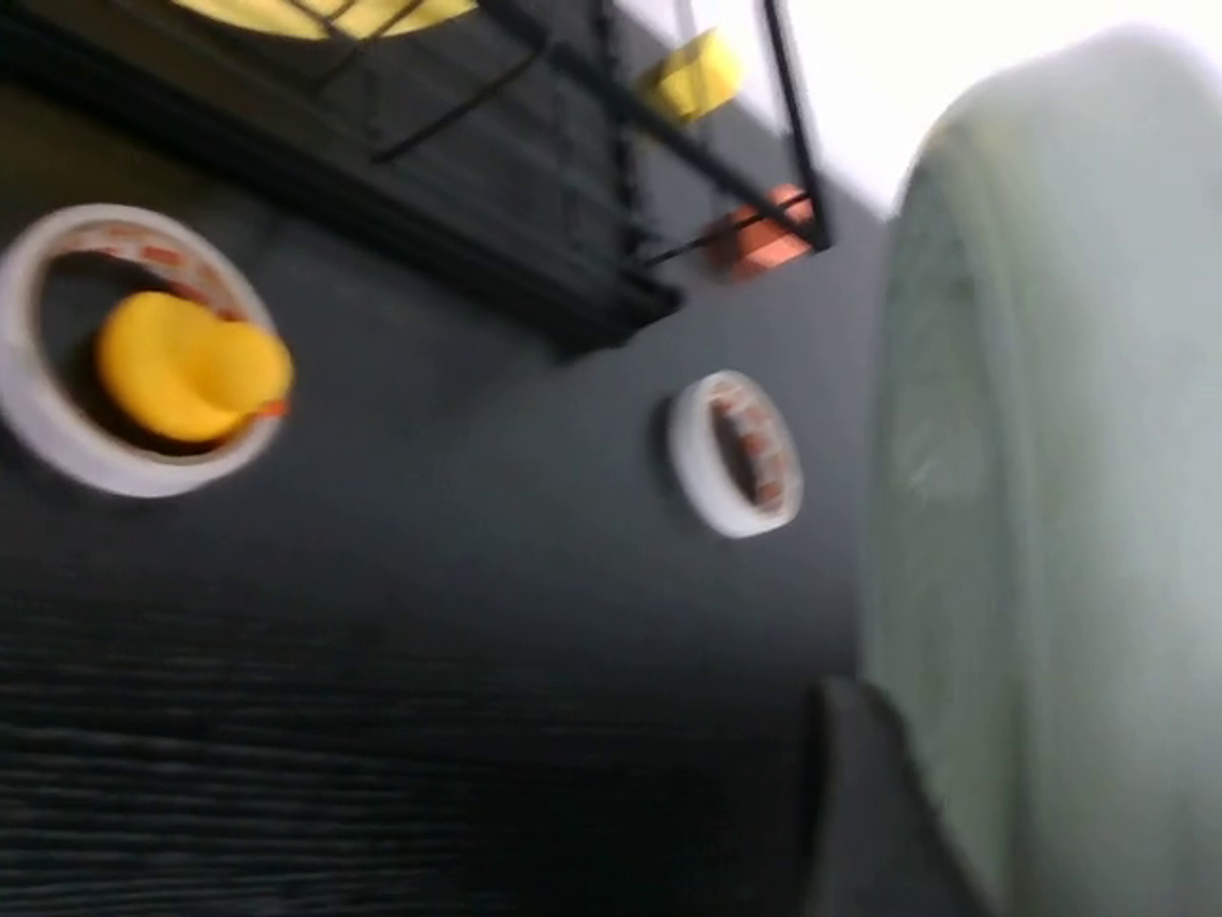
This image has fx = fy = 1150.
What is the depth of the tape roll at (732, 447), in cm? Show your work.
Actual size: about 9.4 cm
Edges: (697, 382), (770, 529)
Apparent size = sqrt((770 - 697)^2 + (529 - 382)^2) = 164 px
Distance from the camera = focal length * actual size / apparent size = 1150 * 9.4 / 164 = 65.9 cm
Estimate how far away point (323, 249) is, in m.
0.478
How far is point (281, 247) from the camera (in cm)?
46.1
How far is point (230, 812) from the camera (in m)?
0.361
